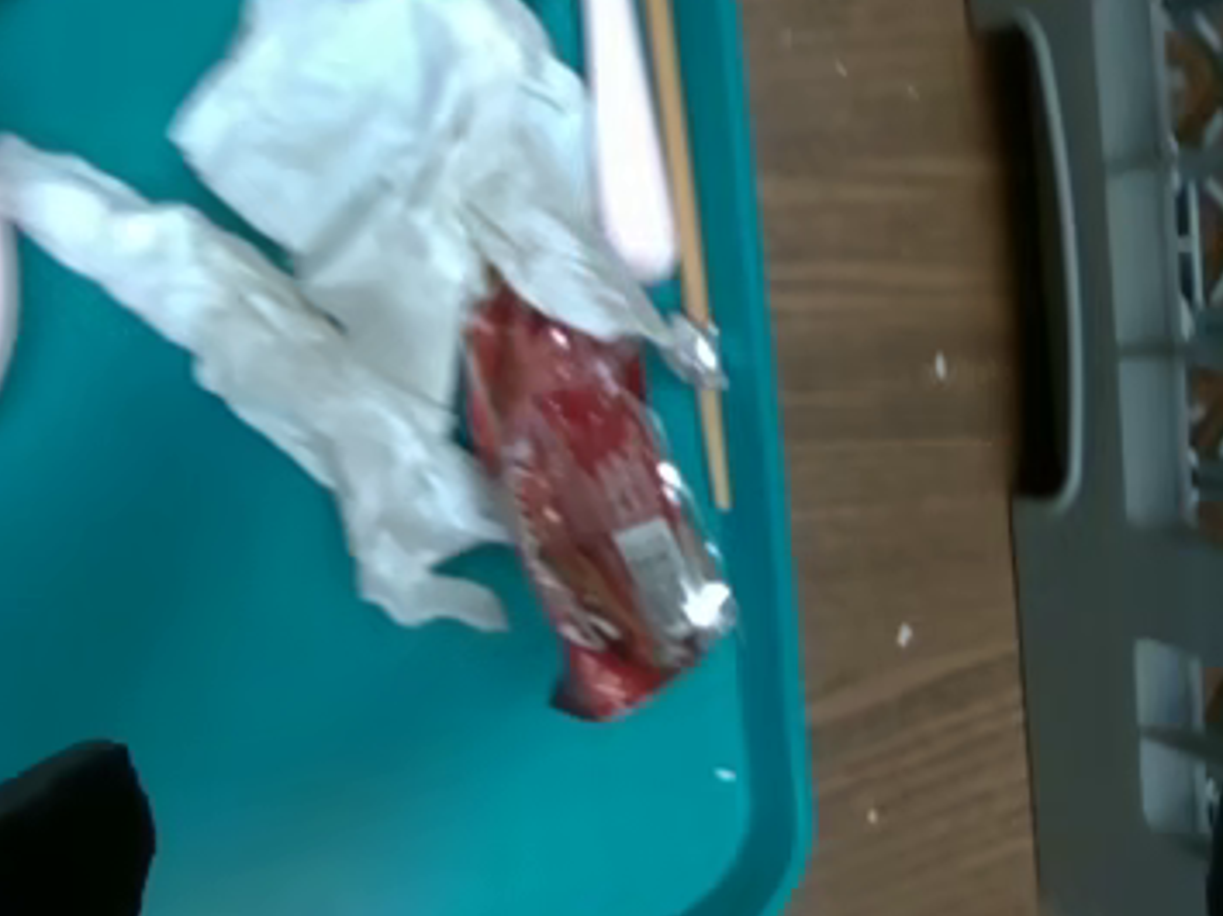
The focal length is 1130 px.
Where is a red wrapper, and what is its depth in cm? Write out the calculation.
Location: (630, 589)
Edge pixels: (534, 310), (659, 690)
Size in pixels = sqrt((659 - 534)^2 + (690 - 310)^2) = 400 px
Physical size: about 10.2 cm
Depth = focal length * physical size / size in pixels = 1130 * 10.2 / 400 = 28.8 cm
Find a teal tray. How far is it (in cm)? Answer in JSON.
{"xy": [478, 852], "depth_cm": 33.0}
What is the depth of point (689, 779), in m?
0.351
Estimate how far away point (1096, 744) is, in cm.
36.0
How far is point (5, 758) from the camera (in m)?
0.287
